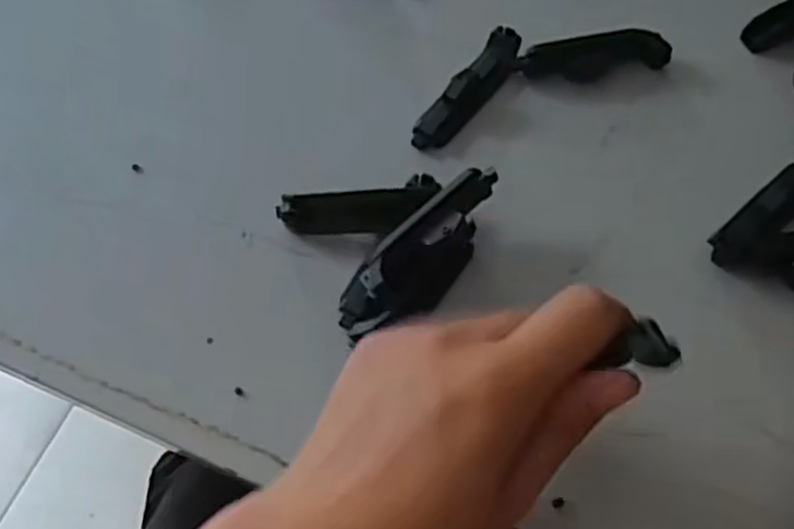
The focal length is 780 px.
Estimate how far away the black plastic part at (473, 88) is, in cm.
37.6
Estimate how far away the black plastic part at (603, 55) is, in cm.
37.6
